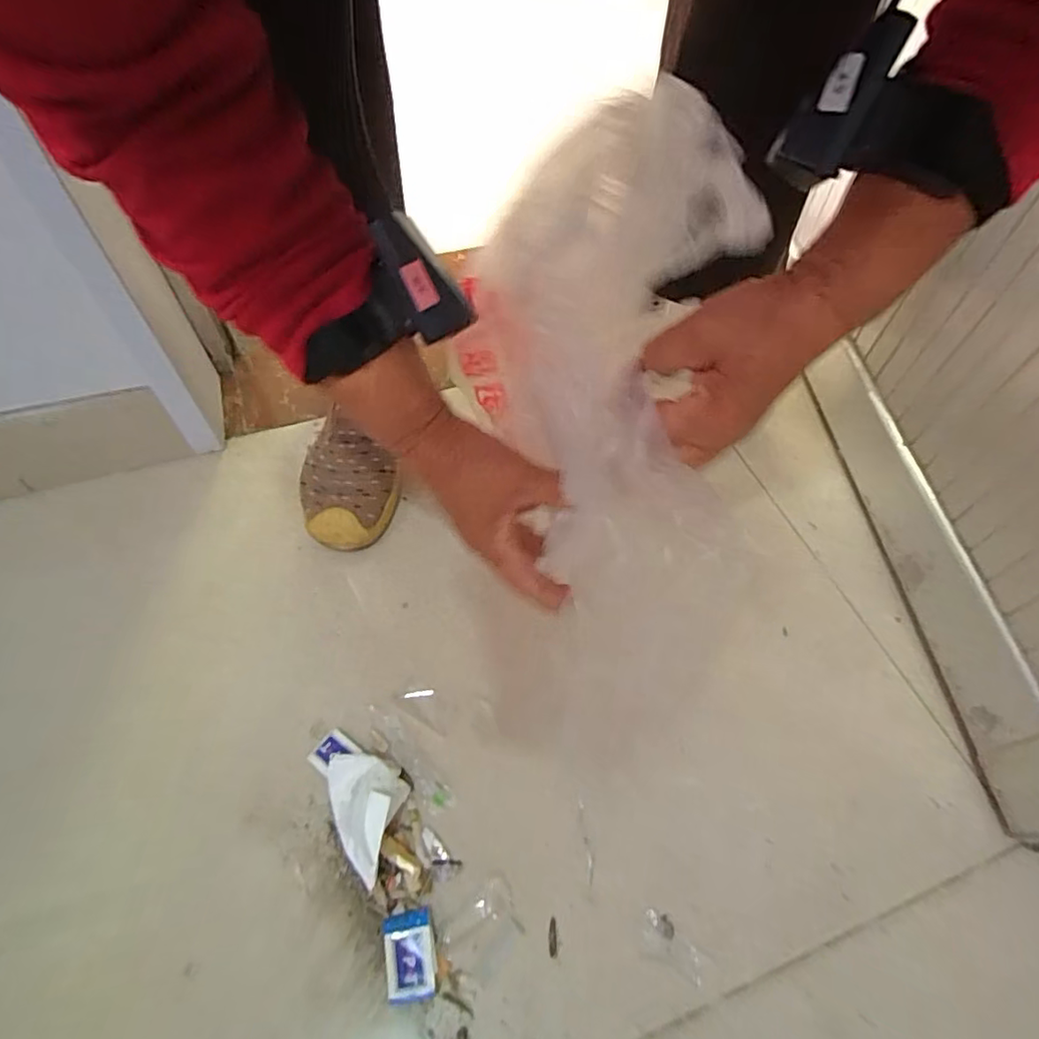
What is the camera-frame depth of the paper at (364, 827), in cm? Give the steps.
Edges: (398, 769), (358, 878)
True size across the line of sight ≈ 8.3 cm
Size in pixels = √((398 - 358)² + (878 - 769)²) = 116 px
Focal length ≈ 570 px
Distance = focal length × true size / size in pixels = 570 × 8.3 / 116 = 40.8 cm
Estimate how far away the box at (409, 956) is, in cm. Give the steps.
Edges: (405, 909), (414, 1003)
True size across the line of sight ≈ 6.2 cm
Size in pixels = √((414 - 405)² + (1003 - 909)²) = 94 px
Distance = focal length × true size / size in pixels = 570 × 6.2 / 94 = 37.6 cm
